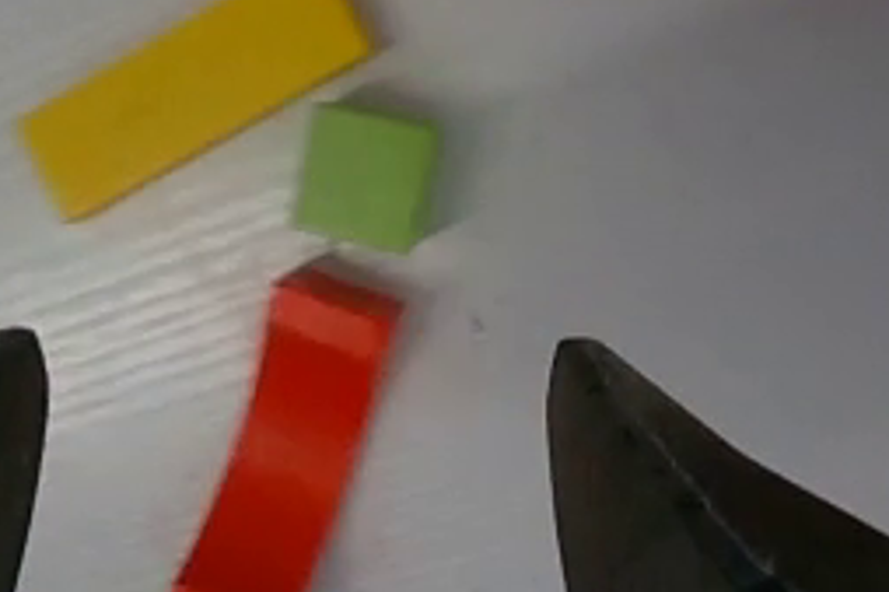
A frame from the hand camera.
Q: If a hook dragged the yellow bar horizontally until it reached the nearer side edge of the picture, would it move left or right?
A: left
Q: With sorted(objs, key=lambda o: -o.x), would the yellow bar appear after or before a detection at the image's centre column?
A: after
